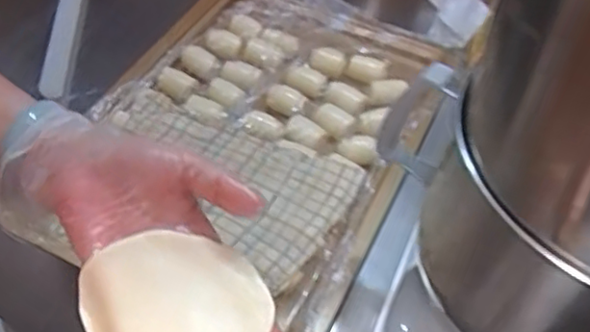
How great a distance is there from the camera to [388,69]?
79.5cm

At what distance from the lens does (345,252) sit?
59.9cm

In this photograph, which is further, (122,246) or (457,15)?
(457,15)

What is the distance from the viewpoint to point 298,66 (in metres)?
0.773

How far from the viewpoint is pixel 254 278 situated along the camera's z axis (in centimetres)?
33.8

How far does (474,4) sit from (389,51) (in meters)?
0.116

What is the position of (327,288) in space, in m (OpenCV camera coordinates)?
(0.030, 0.112, 0.578)

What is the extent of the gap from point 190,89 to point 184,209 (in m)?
0.411

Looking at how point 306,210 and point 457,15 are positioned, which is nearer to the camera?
point 306,210

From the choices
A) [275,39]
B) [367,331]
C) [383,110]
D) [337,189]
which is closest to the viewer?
[367,331]

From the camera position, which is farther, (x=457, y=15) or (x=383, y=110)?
(x=457, y=15)

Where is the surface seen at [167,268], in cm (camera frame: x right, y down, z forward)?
(-7.0, 5.6, 34.2)

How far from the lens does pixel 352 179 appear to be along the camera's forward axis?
25.56 inches

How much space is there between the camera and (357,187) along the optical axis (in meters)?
0.648

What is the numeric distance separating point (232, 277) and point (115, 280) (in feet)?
0.211

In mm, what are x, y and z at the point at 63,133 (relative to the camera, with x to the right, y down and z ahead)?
(-139, -20, 374)

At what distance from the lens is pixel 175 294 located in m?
0.335

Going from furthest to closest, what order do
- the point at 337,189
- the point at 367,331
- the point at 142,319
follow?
the point at 337,189, the point at 367,331, the point at 142,319

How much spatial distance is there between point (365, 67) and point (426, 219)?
271mm

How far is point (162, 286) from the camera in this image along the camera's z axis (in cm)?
33.8

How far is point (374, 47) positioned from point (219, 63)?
0.198 metres

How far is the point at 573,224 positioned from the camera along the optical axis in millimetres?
369
